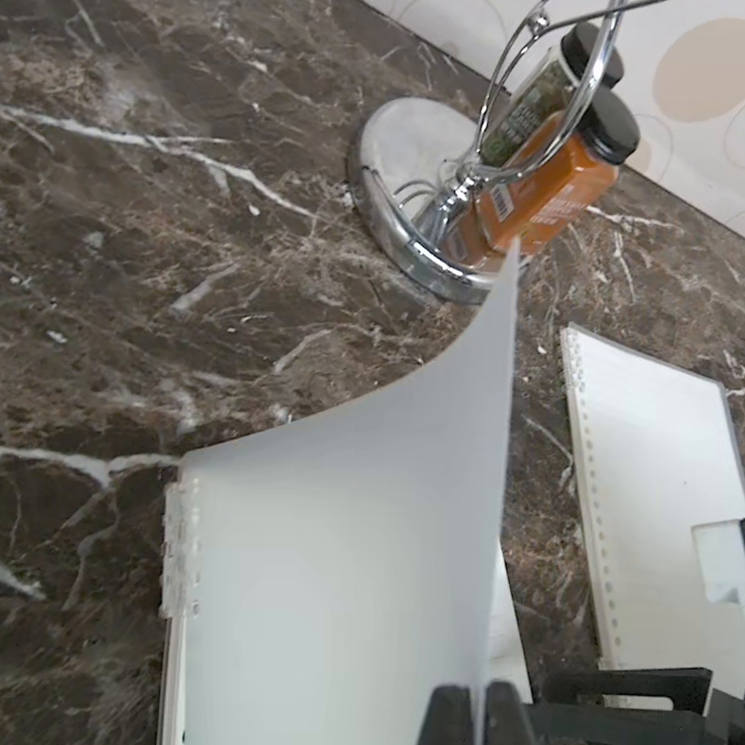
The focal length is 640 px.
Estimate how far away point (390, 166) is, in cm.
39.5
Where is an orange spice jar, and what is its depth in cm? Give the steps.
Location: (528, 209)
Edges: (464, 262), (632, 114)
Size in the image = √((632 − 464)² + (262 − 114)²) = 224 px
Real size ≈ 12.9 cm
Distance from the camera = focal length × real size ÷ size in the image = 640 × 12.9 ÷ 224 = 36.9 cm
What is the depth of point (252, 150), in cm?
36.6
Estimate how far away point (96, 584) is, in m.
0.238
